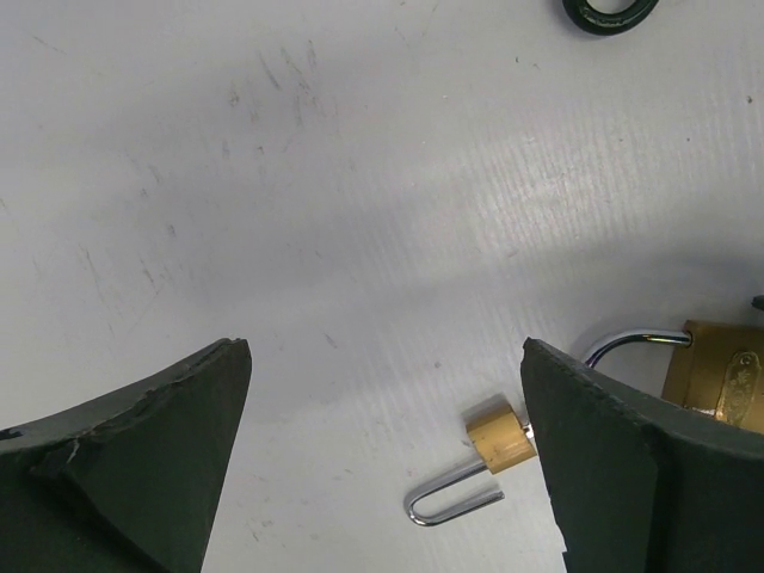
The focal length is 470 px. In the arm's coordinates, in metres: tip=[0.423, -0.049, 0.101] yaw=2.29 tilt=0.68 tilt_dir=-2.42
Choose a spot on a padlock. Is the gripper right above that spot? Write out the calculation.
Padlock: at (722, 376)
Going straight down, the gripper lands at: (386, 294)
Gap right in the image ≈ 0.160 m
Gap up in the image ≈ -0.036 m
Image right, in the arm's axes = (cos(yaw), sin(yaw)) = (cos(2.29), sin(2.29)) = (-0.659, 0.752)
Image up, in the arm's axes = (-sin(yaw), cos(yaw)) = (-0.752, -0.659)
Move = gap right × image right + gap up × image up = 0.160 × (-0.659, 0.752) + (-0.036) × (-0.752, -0.659) = (-0.078, 0.144) m
New position = tip + move = (0.423, -0.049) + (-0.078, 0.144) = (0.345, 0.095) m
Length of the move = √((-0.078)² + 0.144²) = 0.164 m
Lined up (within 0.02 m)? 0.164 ≥ 0.02, so no
